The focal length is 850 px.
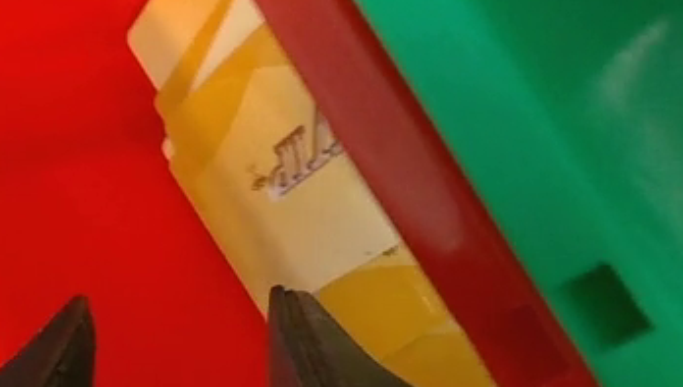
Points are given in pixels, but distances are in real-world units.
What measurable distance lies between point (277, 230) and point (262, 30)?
0.148 ft

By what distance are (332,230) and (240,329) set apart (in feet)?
0.12

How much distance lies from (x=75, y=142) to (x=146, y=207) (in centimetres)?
2.4

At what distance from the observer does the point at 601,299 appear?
0.08m

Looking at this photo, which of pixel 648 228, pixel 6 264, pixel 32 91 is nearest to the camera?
pixel 648 228

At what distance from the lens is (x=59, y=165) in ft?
0.64

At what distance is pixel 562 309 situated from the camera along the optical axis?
8.1cm

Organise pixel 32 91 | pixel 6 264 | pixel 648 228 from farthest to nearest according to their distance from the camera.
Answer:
1. pixel 32 91
2. pixel 6 264
3. pixel 648 228

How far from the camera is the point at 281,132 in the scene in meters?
0.19

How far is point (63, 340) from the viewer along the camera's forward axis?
11.2 cm

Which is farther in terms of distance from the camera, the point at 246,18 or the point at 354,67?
the point at 246,18

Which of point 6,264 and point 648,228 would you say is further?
point 6,264

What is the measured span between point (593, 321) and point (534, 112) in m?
0.02

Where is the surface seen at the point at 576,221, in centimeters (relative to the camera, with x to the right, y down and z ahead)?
(2.0, 0.2, 7.8)

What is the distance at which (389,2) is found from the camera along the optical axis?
0.09 m

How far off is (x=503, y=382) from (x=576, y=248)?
0.02 meters

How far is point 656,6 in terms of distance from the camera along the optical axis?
11.2 centimetres

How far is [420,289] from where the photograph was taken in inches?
6.87

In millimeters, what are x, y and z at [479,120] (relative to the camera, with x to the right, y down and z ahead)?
(12, -7, 82)

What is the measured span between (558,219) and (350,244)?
0.344 feet

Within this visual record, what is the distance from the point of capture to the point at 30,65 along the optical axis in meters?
0.20

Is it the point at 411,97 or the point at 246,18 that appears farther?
the point at 246,18

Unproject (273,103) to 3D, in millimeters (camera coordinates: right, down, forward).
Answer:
(-15, -20, 187)
